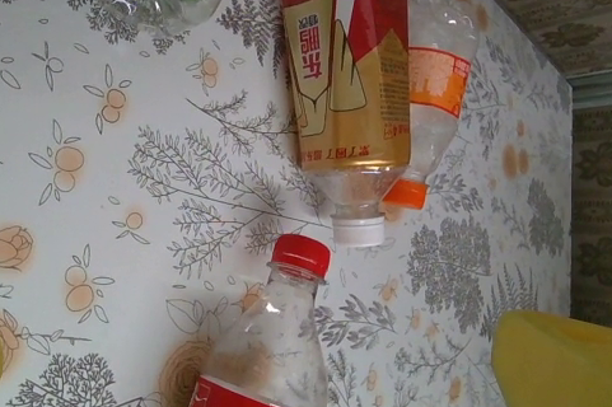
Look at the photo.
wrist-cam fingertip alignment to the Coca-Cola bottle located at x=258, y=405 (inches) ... right 0, down 5
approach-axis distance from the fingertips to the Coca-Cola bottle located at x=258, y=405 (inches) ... 3
